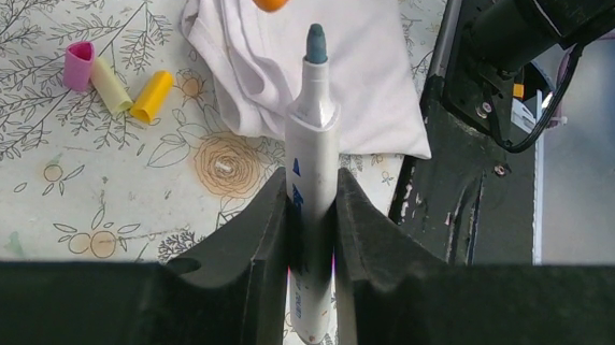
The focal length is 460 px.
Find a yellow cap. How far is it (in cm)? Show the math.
Pixel: (148, 102)
Endpoints: (138, 120), (167, 72)
Apparent span = √((167 - 138)² + (120 - 72)²) = 56 px
Real span ≈ 3.2 cm
Distance from the camera = focal length · real span / apparent span = 460 · 3.2 / 56 = 26.3 cm
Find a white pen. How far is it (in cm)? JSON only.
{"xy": [313, 113], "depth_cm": 9.7}
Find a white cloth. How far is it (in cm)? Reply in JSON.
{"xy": [246, 40], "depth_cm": 29.1}
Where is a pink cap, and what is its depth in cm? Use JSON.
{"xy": [79, 53], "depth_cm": 22.7}
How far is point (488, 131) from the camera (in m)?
0.39
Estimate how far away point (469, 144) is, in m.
0.38
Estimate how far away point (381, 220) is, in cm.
9.8
